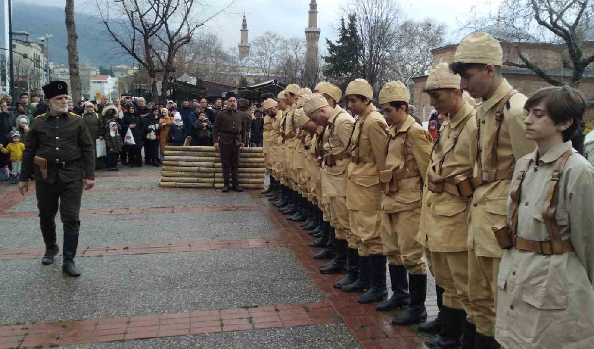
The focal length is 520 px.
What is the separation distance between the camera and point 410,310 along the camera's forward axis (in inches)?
180

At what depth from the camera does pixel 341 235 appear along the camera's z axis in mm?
5926

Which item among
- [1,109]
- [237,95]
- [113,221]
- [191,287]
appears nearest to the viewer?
[191,287]

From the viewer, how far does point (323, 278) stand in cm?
579

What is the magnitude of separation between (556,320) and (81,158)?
5.36m

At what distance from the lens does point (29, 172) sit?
611 cm

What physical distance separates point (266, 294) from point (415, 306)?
4.89 feet

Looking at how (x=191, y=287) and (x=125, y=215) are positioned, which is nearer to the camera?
(x=191, y=287)

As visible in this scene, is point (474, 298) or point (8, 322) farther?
point (8, 322)

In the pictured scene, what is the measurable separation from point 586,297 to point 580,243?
249 millimetres

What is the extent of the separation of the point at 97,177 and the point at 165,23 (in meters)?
10.1

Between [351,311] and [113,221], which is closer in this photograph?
[351,311]

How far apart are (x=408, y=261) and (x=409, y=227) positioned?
0.30 metres

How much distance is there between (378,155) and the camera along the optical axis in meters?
4.97

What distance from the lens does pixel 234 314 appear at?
15.5ft

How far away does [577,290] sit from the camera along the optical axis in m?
2.40

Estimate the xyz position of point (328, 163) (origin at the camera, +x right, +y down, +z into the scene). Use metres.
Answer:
(0.34, -0.12, 5.77)

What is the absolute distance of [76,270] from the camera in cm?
578

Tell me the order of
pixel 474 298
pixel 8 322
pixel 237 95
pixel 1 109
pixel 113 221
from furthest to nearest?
pixel 237 95
pixel 1 109
pixel 113 221
pixel 8 322
pixel 474 298

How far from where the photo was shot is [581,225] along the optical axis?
2.36 m

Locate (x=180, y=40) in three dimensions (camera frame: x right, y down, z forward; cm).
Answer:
(-493, -565, 2192)

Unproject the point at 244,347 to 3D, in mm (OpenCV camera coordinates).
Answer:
(-414, 1351, 4074)

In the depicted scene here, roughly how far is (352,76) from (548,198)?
1433 inches
